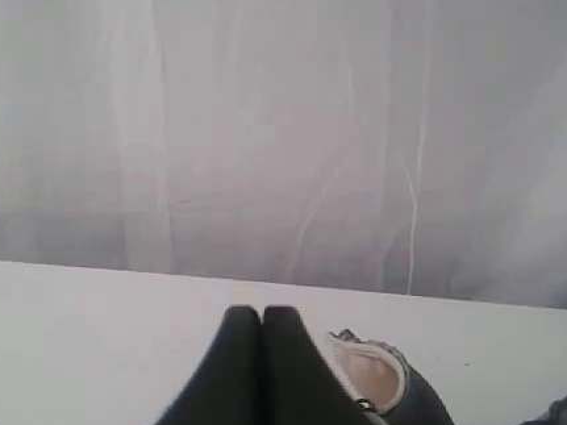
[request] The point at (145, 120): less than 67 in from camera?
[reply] Yep
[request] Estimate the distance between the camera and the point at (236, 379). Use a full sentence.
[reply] As far as I can tell, the point at (236, 379) is 3.5 in from the camera.
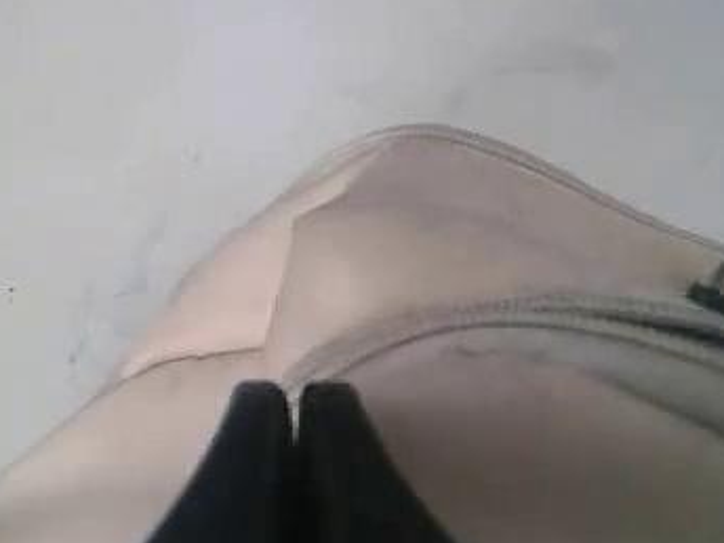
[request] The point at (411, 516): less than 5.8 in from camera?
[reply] Yep
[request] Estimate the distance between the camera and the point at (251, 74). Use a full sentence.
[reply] As far as I can tell, the point at (251, 74) is 22.8 in from the camera.
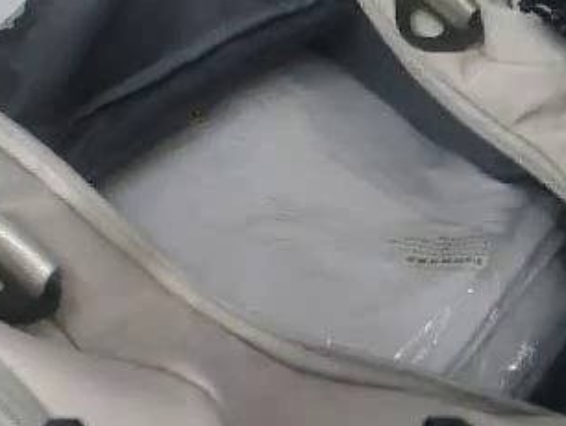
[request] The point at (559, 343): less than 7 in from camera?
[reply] Nope
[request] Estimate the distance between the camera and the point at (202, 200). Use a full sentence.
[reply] As far as I can tell, the point at (202, 200) is 19.7 in from the camera.
